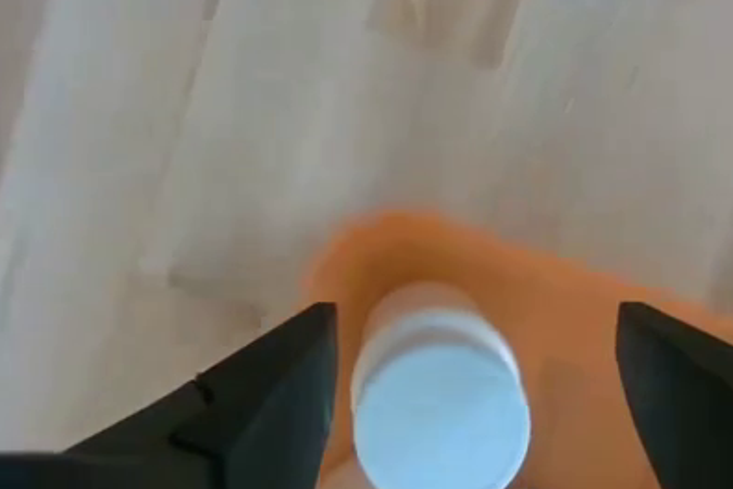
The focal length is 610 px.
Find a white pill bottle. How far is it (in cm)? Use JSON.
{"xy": [439, 421], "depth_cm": 11.7}
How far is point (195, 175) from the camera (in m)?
0.184
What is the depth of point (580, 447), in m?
0.196
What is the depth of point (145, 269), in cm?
18.4
